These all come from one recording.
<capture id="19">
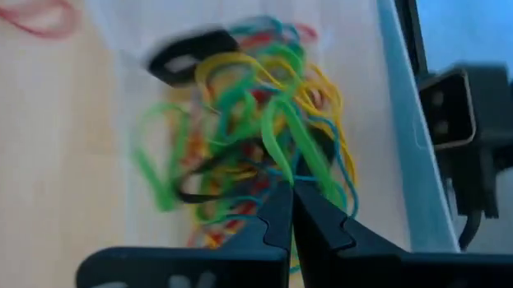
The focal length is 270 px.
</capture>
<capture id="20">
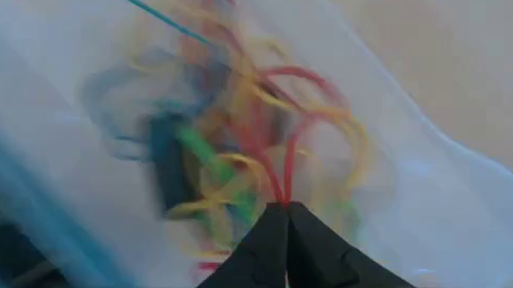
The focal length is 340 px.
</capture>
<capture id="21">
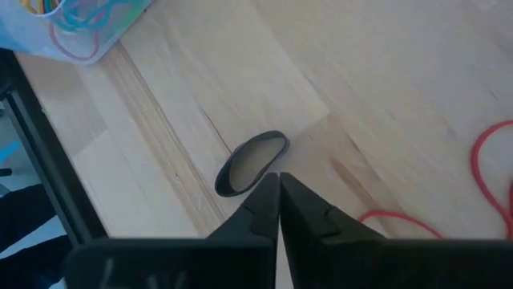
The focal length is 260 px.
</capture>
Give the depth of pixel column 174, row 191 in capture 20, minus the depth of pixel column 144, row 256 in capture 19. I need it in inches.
5.4 inches
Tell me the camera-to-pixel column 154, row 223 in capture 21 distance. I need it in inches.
approximately 7.3 inches
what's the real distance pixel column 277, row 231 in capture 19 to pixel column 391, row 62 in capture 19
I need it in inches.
approximately 7.4 inches
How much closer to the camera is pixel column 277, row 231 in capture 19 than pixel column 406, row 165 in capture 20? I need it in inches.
5.0 inches
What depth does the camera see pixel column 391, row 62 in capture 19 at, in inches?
approximately 7.9 inches
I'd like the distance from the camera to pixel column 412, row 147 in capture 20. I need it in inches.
approximately 7.6 inches
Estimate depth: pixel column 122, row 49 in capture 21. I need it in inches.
approximately 7.7 inches
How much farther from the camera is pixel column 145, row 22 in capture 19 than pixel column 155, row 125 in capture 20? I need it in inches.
1.2 inches
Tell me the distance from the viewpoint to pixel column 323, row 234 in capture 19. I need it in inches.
approximately 2.5 inches
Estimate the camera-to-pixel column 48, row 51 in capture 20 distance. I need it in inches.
approximately 7.8 inches
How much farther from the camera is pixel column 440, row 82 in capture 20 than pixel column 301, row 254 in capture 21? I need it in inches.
4.4 inches
